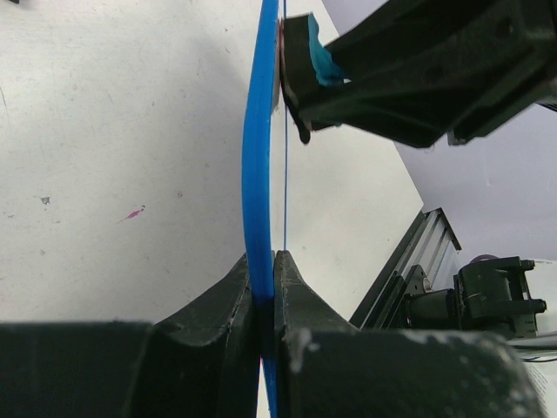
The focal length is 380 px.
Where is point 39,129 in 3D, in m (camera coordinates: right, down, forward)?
(-0.147, -0.049, 0.232)

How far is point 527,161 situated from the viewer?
0.612 metres

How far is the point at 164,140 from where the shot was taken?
0.300 metres

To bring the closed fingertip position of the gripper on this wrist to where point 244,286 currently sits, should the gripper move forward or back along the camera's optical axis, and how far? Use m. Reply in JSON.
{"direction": "back", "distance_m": 0.047}

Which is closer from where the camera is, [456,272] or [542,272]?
[542,272]

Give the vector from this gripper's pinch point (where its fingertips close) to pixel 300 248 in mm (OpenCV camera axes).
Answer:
(26, 21, 230)

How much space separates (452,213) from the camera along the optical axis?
0.708 m

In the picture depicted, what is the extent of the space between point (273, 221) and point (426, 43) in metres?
0.207

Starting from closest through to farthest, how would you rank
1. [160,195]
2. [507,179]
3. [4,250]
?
[4,250] → [160,195] → [507,179]

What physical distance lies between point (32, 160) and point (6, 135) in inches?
0.74

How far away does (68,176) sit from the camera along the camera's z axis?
0.235 meters

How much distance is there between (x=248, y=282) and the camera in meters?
0.104

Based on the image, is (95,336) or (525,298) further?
(525,298)

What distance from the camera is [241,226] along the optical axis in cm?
33.1

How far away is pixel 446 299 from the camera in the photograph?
1.455ft

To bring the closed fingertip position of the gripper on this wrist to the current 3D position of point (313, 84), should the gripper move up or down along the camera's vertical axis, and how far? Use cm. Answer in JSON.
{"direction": "up", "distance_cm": 8.3}

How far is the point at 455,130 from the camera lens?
0.687 ft

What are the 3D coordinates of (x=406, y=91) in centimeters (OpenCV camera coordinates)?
(6.1, -5.6, 17.7)

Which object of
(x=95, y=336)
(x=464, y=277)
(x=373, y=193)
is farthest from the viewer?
(x=373, y=193)

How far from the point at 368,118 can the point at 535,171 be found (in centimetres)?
54.4

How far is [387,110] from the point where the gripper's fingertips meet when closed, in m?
0.110

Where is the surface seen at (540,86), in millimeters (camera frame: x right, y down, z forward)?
(108, -50, 153)

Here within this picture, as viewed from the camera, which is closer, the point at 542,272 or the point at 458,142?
the point at 458,142

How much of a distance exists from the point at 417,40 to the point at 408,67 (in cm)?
3.5

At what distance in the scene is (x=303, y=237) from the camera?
1.274 feet

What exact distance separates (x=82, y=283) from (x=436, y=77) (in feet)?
0.717
